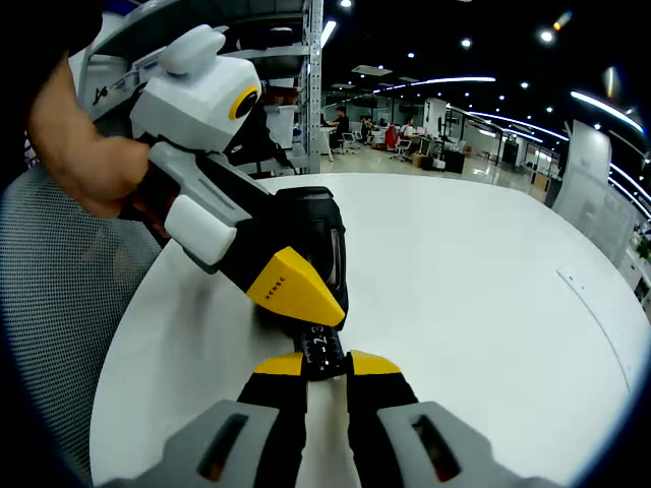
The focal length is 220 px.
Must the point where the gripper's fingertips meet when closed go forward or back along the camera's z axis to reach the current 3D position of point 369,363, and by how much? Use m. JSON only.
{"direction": "back", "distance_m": 0.034}

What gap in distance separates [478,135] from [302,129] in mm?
5515

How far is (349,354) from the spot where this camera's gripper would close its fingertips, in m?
0.023

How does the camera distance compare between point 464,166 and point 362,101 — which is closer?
point 464,166

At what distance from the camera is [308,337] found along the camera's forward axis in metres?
0.130

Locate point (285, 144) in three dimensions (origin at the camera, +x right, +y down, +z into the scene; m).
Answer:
(-0.253, -0.605, 1.101)

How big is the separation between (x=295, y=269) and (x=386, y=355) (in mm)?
88

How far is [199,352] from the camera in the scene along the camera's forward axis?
0.124 m

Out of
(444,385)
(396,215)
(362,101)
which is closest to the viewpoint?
(444,385)

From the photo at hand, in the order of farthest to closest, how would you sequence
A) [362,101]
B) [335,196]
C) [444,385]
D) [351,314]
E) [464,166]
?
1. [362,101]
2. [464,166]
3. [335,196]
4. [351,314]
5. [444,385]

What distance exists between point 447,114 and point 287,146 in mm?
5685

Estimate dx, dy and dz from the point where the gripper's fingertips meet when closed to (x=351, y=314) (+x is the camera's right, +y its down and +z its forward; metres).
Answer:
(0.013, -0.012, 0.036)

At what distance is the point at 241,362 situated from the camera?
12.3 centimetres

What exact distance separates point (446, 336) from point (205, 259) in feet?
0.551

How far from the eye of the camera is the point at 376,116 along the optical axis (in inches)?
200.00

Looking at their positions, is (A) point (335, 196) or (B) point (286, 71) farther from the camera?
(B) point (286, 71)

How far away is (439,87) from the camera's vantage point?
409.8 centimetres

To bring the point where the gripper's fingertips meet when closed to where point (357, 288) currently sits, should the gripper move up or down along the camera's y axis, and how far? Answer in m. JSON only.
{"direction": "up", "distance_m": 0.029}

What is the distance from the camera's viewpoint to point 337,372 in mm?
111

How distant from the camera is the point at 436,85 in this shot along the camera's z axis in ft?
13.445

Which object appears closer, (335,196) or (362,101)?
(335,196)

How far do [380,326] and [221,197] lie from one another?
137 mm

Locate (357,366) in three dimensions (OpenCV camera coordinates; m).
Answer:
(0.013, 0.054, 0.089)

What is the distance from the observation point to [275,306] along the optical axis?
0.103 metres

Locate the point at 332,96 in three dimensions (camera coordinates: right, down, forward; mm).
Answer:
(63, -4362, 4912)

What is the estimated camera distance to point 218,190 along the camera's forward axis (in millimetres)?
98

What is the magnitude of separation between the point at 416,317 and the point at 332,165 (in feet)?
12.175
